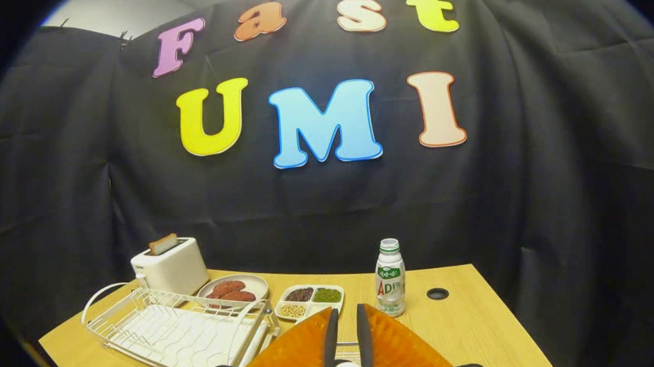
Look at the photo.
Which one is closer up, the spot at pixel (384, 281) or the spot at pixel (346, 39)? Use a full sentence. In this photo, of the spot at pixel (384, 281) and the spot at pixel (346, 39), the one closer to the camera is the spot at pixel (384, 281).
Say whether the bottle located at (389, 277) is located less than 60 cm from the camera that shot this. Reply YES or NO. YES
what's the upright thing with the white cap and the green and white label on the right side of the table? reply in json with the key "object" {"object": "bottle"}
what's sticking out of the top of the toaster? a slice of bread
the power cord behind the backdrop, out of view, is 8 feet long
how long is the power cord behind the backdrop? 8 feet
Depth order question: does the point located at (485, 338) come after the spot at pixel (510, 160) going away from the camera? Reply YES or NO. NO
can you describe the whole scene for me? a wooden table stands in front of a black cloth backdrop with big colourful letters on it. on the table there's a white toaster, a wire rack, a round dish of reddish-brown food, a divided tray of small bits and a bottle. the orange tips of a gripper poke in at the bottom edge.
